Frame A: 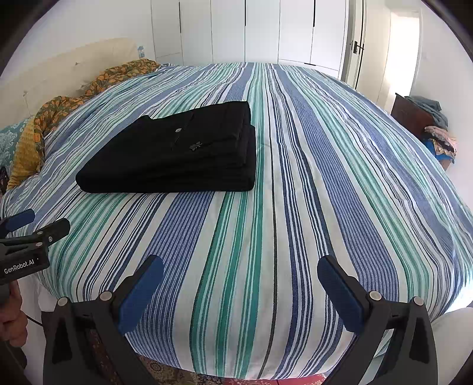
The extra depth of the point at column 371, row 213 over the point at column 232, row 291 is 2.3 inches.
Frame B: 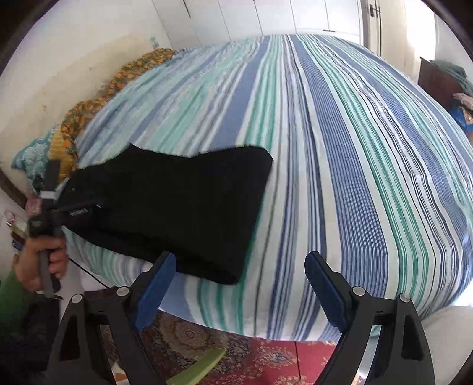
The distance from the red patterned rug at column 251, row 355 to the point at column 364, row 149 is 26.1 inches.
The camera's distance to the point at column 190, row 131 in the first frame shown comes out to 10.4 inches.
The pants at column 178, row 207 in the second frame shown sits 9.3 inches from the camera.
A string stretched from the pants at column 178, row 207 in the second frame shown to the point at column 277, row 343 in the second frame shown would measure 21.9 inches.
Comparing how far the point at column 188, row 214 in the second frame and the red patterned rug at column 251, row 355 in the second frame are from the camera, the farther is the red patterned rug at column 251, row 355 in the second frame.
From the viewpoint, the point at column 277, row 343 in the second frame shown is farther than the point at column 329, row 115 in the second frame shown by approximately 6.6 inches.
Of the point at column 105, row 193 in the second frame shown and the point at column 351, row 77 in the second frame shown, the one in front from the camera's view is the point at column 105, row 193 in the second frame shown.
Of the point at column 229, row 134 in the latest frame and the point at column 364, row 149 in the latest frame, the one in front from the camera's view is the point at column 364, row 149 in the latest frame.
